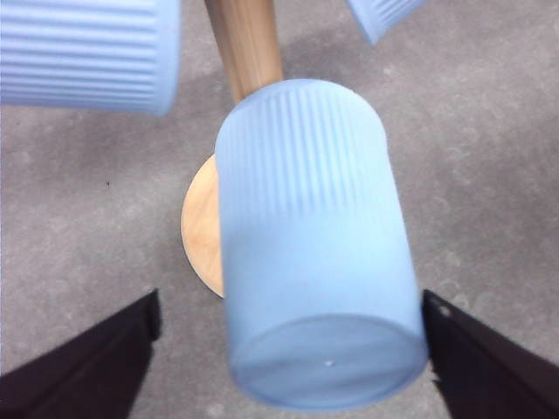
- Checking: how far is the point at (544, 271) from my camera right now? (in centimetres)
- 27.1 centimetres.
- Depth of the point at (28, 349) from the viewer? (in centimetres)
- 27.8 centimetres.
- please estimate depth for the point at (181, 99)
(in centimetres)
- 36.7 centimetres.
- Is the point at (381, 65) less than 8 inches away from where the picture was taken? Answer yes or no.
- No.
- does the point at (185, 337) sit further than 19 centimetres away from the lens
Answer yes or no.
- Yes.
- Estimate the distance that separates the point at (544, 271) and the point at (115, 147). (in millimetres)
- 348 millimetres.
